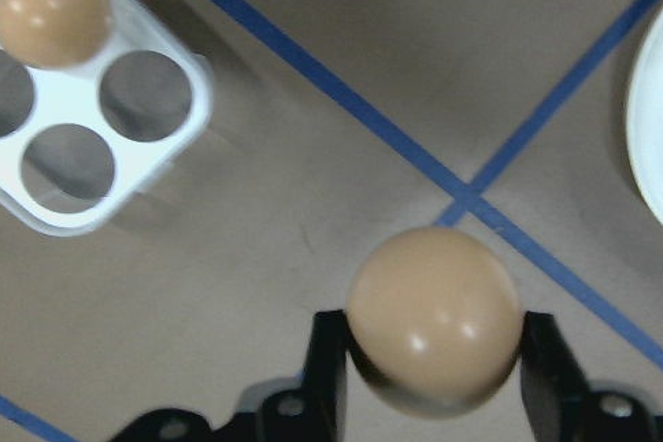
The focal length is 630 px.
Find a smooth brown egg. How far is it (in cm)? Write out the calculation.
Position in the image: (432, 308)
Edges: (419, 228), (453, 415)
Span in the image = sqrt((453 - 419)^2 + (415 - 228)^2) = 190 px
True span: about 4.1 cm
Depth = focal length * true span / span in the image = 630 * 4.1 / 190 = 13.6 cm
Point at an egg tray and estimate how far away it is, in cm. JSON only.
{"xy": [58, 144], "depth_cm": 28.3}
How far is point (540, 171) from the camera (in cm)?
33.0
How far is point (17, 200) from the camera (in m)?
0.274
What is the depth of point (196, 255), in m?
0.320
